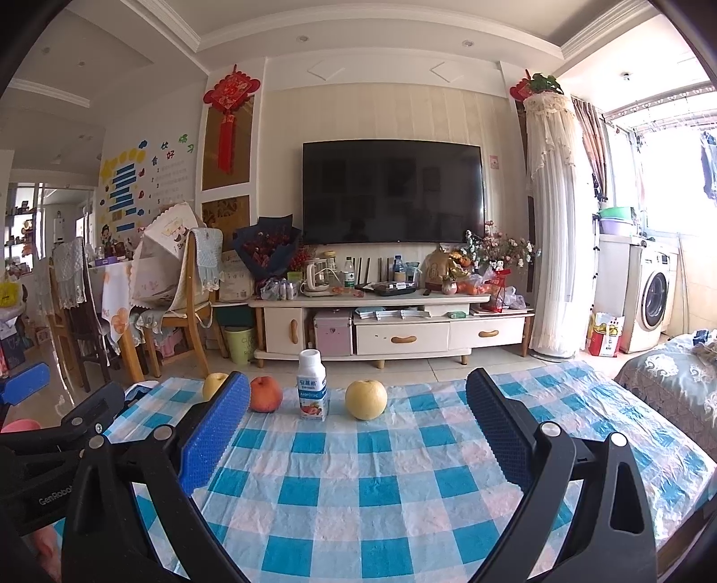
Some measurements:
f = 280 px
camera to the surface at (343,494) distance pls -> about 0.31 meters
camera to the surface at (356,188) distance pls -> about 1.68 meters
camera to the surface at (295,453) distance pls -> about 0.39 meters
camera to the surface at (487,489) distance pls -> about 0.29 meters
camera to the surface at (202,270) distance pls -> about 1.39 meters
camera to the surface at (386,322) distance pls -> about 1.57 meters
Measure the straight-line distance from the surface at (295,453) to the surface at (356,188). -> about 1.61 meters
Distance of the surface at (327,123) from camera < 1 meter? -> no
